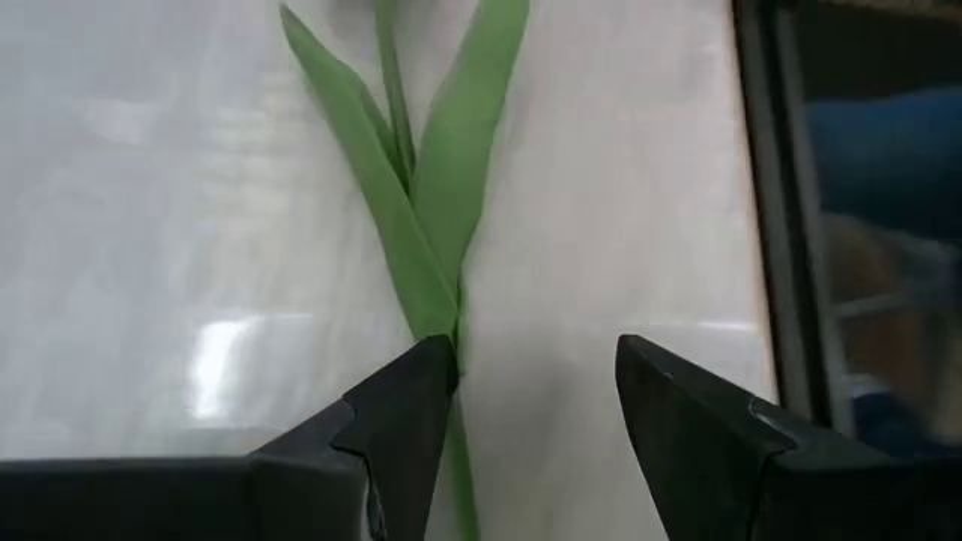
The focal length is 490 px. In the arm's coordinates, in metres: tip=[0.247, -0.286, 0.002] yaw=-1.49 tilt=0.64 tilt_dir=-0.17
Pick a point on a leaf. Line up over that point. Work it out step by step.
Leaf: pixel (469, 99)
Where the gripper would land: (517, 365)
Gap right in the picture ~ -0.013 m
Gap up in the picture ~ 0.070 m
Picture right, in the arm's axes = (cos(yaw), sin(yaw)) = (cos(-1.49), sin(-1.49)) = (0.081, -0.997)
Picture up, in the arm's axes = (-sin(yaw), cos(yaw)) = (0.997, 0.081)
Move = gap right * picture right + gap up * picture up = -0.013 * (0.081, -0.997) + 0.070 * (0.997, 0.081) = (0.069, 0.019) m
Target = tip + move = (0.247, -0.286) + (0.069, 0.019) = (0.316, -0.267) m
Distance to move = sqrt(0.069**2 + 0.019**2) = 0.072 m
Lined up to begin with (within 0.02 m)? 0.072 >= 0.02, so no
